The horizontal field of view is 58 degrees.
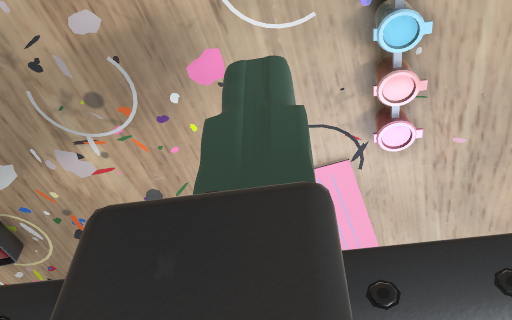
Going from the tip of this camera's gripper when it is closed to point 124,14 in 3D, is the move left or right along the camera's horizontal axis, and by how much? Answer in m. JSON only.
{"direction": "left", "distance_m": 0.065}

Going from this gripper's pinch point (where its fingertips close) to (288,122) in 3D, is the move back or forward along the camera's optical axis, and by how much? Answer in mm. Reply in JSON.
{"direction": "back", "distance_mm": 39}

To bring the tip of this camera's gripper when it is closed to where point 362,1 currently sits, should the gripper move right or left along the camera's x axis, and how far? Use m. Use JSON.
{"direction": "right", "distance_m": 0.039}

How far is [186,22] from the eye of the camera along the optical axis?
22.7 centimetres

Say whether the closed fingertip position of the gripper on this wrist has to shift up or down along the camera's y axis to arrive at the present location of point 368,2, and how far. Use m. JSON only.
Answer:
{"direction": "up", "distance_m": 0.041}

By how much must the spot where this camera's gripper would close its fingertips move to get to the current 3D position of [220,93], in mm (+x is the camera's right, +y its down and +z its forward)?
(-22, -14, 97)

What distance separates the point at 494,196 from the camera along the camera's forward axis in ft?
0.997

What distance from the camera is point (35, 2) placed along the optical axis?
0.221 m

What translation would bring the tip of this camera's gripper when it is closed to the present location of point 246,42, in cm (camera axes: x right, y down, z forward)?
(-0.7, -3.7, 7.7)

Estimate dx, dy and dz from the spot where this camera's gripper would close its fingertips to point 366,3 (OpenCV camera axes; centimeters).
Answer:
(4.1, -4.0, 2.7)

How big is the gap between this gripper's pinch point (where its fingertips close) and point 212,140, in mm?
44

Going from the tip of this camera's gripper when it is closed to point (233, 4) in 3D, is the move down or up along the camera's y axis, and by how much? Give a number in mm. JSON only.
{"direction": "up", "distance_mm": 51}

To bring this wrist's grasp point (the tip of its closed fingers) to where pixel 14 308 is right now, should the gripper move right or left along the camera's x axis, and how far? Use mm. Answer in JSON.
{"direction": "left", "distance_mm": 42}

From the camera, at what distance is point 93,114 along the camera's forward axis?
26.4cm

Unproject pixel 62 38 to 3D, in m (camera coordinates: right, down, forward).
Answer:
(-0.097, -0.061, 0.233)

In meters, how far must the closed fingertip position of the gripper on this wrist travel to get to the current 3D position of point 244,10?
0.082

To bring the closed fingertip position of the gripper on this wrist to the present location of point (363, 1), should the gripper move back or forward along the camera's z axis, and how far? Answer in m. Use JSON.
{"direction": "forward", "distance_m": 0.026}
